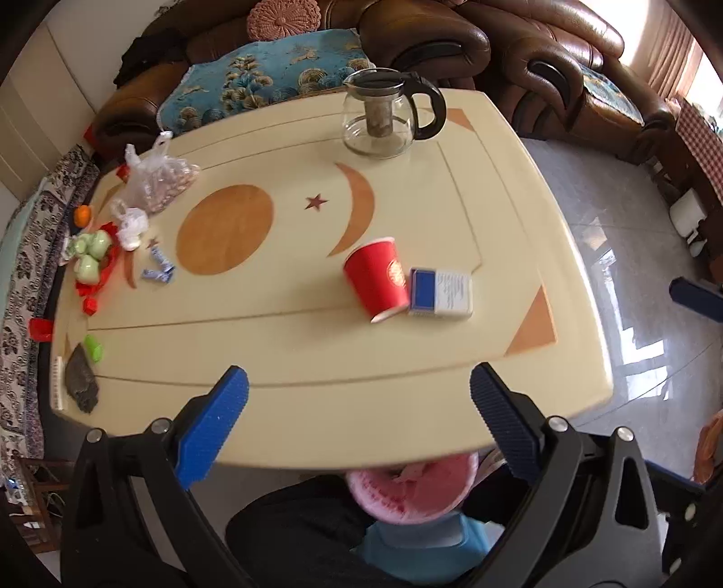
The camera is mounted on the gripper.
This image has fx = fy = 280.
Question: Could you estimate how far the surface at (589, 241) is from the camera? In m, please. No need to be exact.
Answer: 0.90

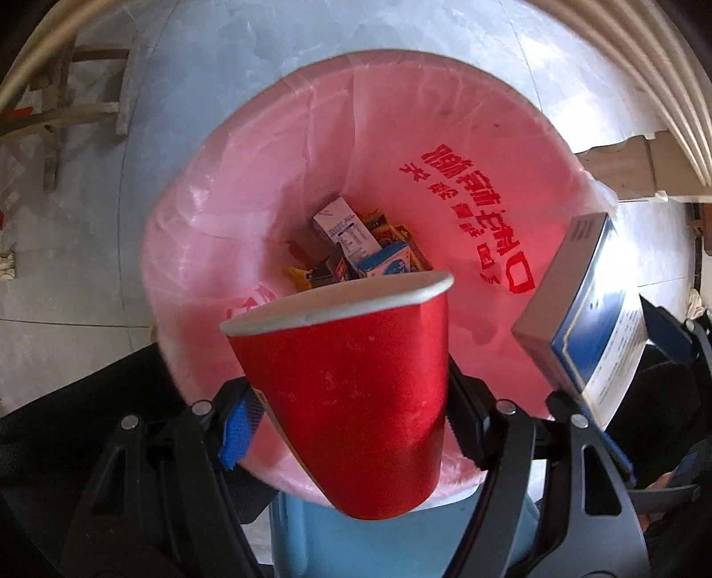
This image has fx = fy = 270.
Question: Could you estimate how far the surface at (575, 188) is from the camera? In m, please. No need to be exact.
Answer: 0.12

